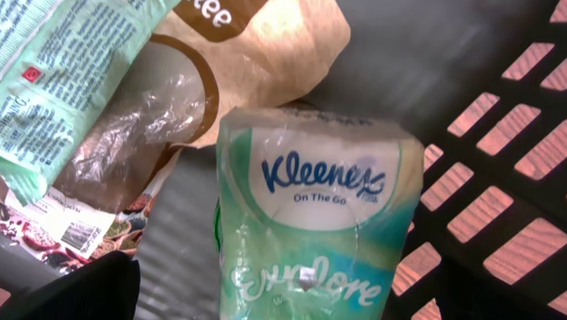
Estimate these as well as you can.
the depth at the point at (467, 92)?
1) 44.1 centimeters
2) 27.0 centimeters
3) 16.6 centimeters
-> 3)
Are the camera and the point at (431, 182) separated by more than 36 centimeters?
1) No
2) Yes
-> 1)
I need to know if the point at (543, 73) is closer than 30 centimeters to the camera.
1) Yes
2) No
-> 1)
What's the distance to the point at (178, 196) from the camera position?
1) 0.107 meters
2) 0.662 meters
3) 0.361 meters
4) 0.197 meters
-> 4)
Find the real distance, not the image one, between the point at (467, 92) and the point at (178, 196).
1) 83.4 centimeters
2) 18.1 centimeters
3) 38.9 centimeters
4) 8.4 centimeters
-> 2)
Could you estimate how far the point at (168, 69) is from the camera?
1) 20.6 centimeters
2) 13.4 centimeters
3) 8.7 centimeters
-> 2)
